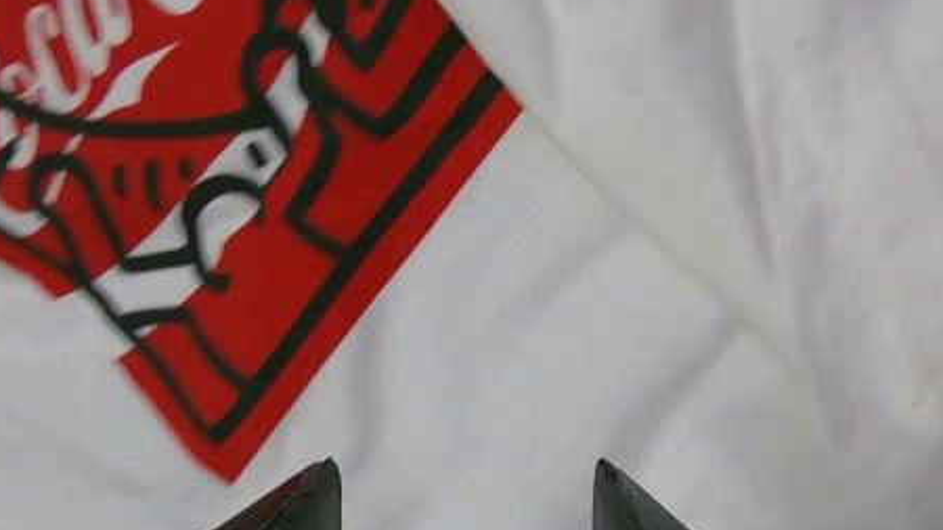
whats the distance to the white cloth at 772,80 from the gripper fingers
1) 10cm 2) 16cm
2

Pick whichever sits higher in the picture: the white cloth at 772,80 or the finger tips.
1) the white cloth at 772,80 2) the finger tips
1

